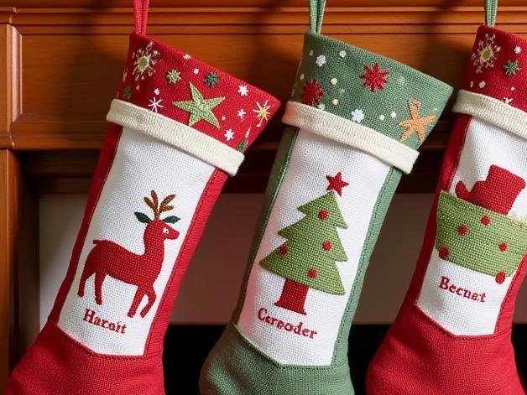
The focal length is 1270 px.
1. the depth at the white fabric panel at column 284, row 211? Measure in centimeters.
105.0 centimeters
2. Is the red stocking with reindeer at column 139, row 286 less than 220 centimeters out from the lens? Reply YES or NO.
YES
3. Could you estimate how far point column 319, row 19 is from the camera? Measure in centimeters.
106.5 centimeters
